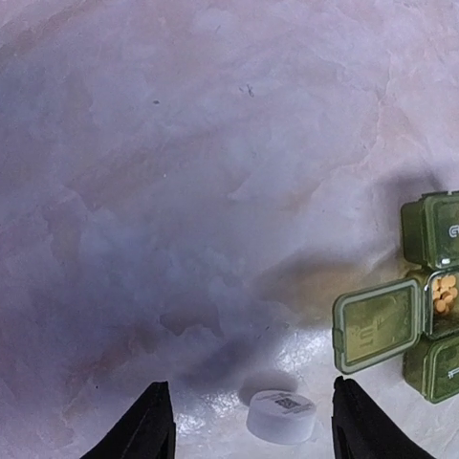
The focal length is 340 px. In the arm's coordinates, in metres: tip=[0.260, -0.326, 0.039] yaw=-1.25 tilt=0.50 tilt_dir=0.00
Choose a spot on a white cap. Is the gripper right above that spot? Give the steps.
White cap: pixel (280, 416)
Where the gripper would land: (238, 361)
Gap right in the image ≈ 0.012 m
Gap up in the image ≈ -0.015 m
Image right, in the arm's axes = (cos(yaw), sin(yaw)) = (cos(-1.25), sin(-1.25)) = (0.315, -0.949)
Image up, in the arm's axes = (-sin(yaw), cos(yaw)) = (0.949, 0.315)
Move = gap right × image right + gap up × image up = 0.012 × (0.315, -0.949) + (-0.015) × (0.949, 0.315) = (-0.010, -0.016) m
Target = tip + move = (0.260, -0.326) + (-0.010, -0.016) = (0.250, -0.342) m
Distance to move = √((-0.010)² + (-0.016)²) = 0.019 m
Lined up (within 0.02 m)? 0.019 < 0.02, so yes
